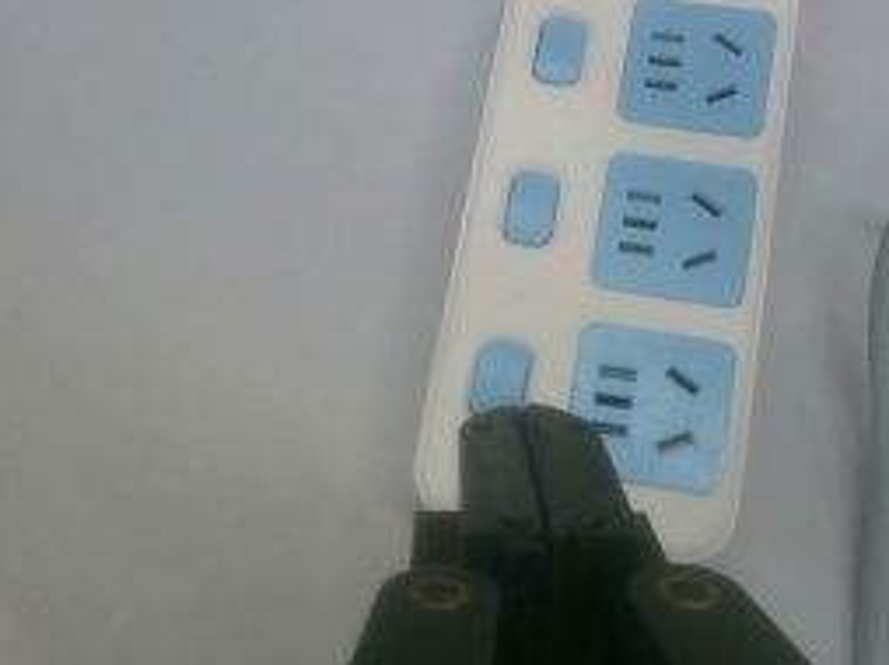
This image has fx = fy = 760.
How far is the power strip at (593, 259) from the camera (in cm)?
17.2
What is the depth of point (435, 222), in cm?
20.8
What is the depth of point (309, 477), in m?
0.197
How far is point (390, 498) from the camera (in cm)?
19.5
